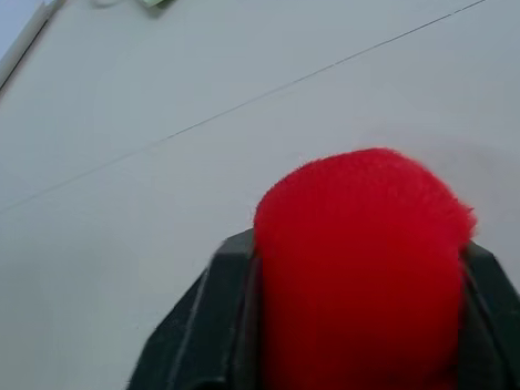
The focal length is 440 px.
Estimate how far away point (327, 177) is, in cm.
8.1
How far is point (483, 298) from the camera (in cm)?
6.5
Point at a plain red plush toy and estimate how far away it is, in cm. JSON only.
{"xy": [362, 233], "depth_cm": 7.1}
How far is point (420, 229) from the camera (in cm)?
7.2
